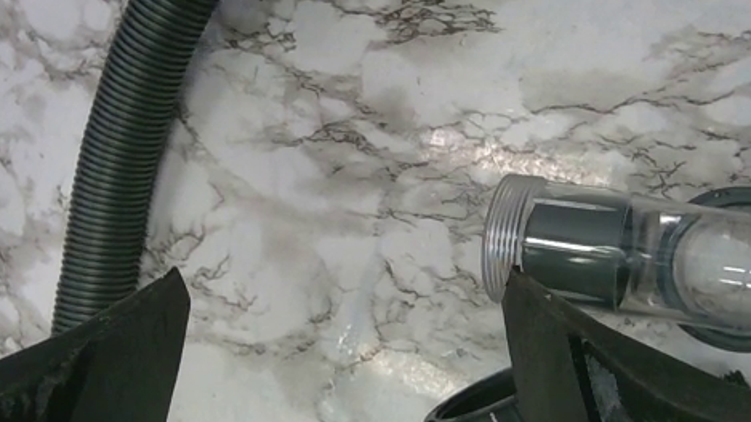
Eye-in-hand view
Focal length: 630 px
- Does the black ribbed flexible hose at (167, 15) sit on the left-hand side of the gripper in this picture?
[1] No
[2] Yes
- [2] Yes
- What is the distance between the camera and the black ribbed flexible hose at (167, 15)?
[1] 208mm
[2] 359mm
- [2] 359mm
